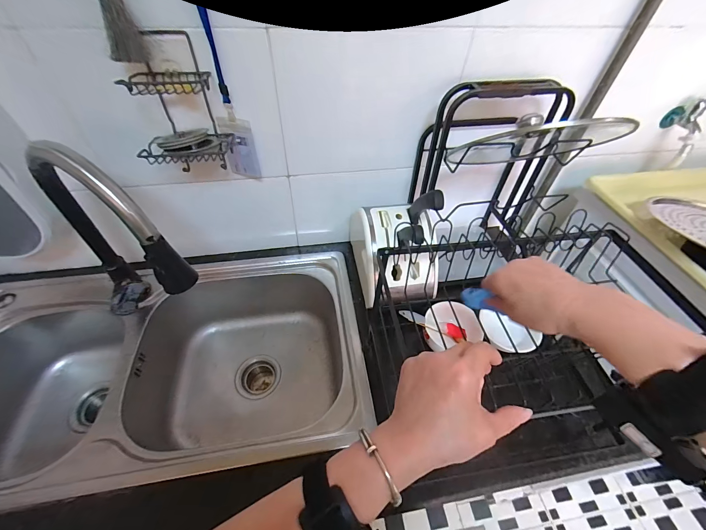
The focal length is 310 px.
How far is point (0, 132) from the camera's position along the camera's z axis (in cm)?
50.1

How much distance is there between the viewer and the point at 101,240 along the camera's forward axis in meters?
0.584

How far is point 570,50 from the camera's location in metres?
0.646

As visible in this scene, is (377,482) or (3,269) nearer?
(377,482)

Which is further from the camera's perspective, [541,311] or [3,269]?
[3,269]

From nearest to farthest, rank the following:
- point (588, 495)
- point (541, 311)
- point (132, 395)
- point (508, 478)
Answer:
point (541, 311) → point (508, 478) → point (132, 395) → point (588, 495)

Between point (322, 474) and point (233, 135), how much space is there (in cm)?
55.1

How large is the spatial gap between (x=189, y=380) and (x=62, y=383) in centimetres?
28.1

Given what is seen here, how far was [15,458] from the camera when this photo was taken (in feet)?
2.003

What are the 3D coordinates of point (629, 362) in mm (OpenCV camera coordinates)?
(203, 72, 224)

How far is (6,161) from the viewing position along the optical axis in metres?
0.502

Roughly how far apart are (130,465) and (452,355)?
535 millimetres

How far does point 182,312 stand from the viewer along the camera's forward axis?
2.310 ft

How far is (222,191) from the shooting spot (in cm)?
72.6

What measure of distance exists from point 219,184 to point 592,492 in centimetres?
162.6

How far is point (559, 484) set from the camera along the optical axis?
1.113 meters

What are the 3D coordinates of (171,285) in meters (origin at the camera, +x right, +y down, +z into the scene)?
(-0.280, 0.032, 0.471)

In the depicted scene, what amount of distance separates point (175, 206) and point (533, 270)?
2.204 ft

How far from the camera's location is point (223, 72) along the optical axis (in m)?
0.490

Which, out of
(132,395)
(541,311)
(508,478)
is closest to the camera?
(541,311)

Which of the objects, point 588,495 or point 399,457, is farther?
point 588,495

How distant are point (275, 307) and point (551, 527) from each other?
3.939 feet

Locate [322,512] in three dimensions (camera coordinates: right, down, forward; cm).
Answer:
(-2.2, 18.1, 22.3)
